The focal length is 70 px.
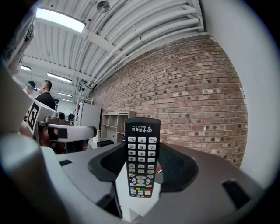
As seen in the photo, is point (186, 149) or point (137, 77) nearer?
point (186, 149)

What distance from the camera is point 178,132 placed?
2.062 ft

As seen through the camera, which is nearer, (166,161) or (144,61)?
(166,161)

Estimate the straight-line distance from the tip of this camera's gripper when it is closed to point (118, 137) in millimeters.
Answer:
1017

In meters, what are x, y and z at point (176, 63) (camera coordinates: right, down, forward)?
(0.472, -0.647, 0.722)

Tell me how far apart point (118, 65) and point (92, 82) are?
1.612 meters

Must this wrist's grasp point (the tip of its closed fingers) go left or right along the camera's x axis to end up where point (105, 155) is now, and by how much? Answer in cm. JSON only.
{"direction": "left", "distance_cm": 2.8}

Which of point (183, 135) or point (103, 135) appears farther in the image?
point (103, 135)

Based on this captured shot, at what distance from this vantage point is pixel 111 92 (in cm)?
163.3

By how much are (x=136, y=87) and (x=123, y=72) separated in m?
0.727

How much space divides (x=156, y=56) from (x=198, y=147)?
1.398 meters

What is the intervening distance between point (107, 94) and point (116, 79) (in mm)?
510

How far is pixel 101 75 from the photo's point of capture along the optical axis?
181.0 cm

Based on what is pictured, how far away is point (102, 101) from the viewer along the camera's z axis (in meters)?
1.938

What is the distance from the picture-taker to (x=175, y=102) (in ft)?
2.269

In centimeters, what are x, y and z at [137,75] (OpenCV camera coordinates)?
(-6.2, -65.6, 111.8)

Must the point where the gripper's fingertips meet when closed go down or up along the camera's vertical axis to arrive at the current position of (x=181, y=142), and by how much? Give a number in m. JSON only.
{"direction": "down", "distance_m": 0.264}

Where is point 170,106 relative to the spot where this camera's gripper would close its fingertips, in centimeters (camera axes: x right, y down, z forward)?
(33.2, -11.2, 61.8)

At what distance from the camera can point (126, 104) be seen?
1.179m

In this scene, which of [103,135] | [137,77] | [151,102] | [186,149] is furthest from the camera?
[103,135]

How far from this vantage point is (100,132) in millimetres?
1377

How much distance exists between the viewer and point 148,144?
9.1 centimetres

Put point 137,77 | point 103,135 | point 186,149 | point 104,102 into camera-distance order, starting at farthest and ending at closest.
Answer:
point 104,102, point 103,135, point 137,77, point 186,149

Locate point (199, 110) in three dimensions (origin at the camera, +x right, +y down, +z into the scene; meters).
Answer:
(0.574, -0.016, 0.534)

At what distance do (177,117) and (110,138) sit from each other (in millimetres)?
1343

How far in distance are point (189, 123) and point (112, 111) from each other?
1442mm

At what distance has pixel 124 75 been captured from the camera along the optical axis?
1375 mm
